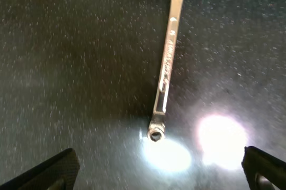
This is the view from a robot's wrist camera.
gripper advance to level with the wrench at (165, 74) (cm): 11.3
